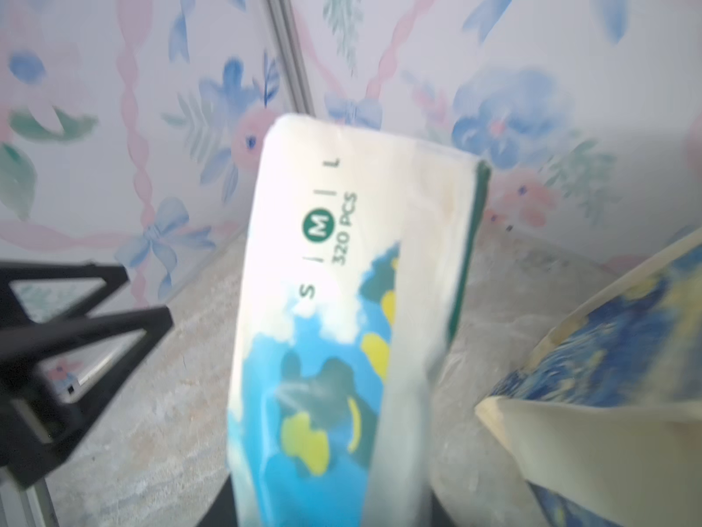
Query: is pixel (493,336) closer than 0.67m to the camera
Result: Yes.
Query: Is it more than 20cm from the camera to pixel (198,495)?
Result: Yes.
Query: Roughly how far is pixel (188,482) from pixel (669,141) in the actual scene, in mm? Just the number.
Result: 665
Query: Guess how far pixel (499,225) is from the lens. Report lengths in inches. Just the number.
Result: 21
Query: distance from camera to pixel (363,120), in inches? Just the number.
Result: 23
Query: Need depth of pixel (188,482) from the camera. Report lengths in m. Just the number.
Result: 0.36
